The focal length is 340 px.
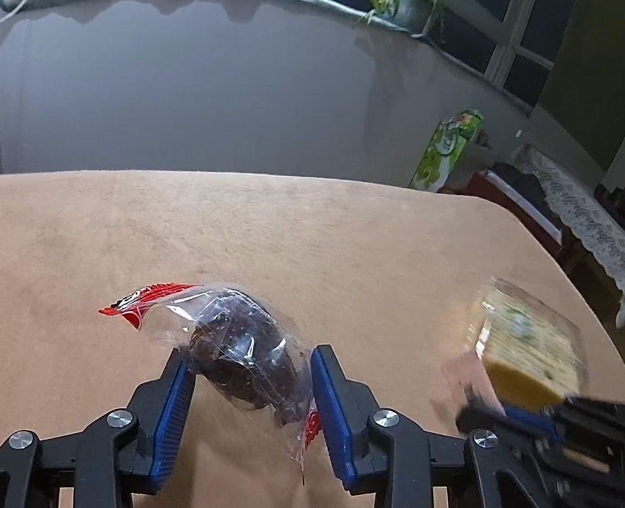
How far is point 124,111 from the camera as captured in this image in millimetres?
534

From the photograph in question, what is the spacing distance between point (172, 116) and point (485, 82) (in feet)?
2.860

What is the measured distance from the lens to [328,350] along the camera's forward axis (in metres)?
0.113

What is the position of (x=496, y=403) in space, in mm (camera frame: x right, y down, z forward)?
(95, 71, 142)

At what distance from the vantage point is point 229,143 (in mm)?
681

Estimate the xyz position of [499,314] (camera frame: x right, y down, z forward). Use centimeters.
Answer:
(12.7, 3.8, 20.4)

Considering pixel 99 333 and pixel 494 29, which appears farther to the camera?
pixel 494 29

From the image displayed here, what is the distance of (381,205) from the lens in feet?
1.069

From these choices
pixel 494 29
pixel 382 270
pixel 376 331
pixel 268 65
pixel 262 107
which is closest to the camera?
pixel 376 331

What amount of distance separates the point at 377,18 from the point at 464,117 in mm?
405

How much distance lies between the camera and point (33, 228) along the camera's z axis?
0.525 ft

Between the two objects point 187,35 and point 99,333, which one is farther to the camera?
point 187,35

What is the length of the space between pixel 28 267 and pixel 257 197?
17.3 cm

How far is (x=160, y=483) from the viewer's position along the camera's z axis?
0.193ft

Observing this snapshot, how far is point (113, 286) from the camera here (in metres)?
0.157

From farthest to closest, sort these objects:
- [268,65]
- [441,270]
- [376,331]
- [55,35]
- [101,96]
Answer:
[268,65], [101,96], [55,35], [441,270], [376,331]

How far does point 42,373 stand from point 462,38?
2131 millimetres

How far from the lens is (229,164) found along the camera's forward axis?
71.4 cm

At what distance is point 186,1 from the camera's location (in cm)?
45.2

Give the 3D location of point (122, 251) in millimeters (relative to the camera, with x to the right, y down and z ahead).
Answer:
(-109, -2, 176)

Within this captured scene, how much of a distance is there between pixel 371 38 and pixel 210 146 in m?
0.432

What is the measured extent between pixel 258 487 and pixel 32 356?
11.6 cm

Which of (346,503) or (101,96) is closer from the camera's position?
(346,503)
